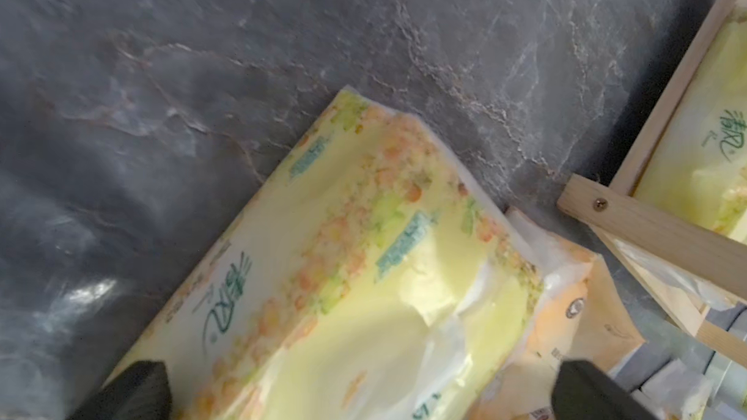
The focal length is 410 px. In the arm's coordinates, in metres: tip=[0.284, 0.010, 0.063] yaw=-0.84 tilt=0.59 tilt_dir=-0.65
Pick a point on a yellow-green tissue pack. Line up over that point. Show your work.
Yellow-green tissue pack: pixel (729, 165)
Going straight down, the gripper lands at: (263, 260)
Gap right in the image ≈ 0.194 m
Gap up in the image ≈ 0.008 m
Image right, in the arm's axes = (cos(yaw), sin(yaw)) = (cos(-0.84), sin(-0.84)) = (0.667, -0.745)
Image up, in the arm's axes = (-sin(yaw), cos(yaw)) = (0.745, 0.667)
Move = gap right * image right + gap up * image up = 0.194 * (0.667, -0.745) + 0.008 * (0.745, 0.667) = (0.135, -0.139) m
Goal = tip + move = (0.284, 0.010) + (0.135, -0.139) = (0.419, -0.129) m
Distance to move = sqrt(0.135^2 + (-0.139)^2) = 0.194 m
Already lined up (within 0.02 m)? 0.194 >= 0.02, so no
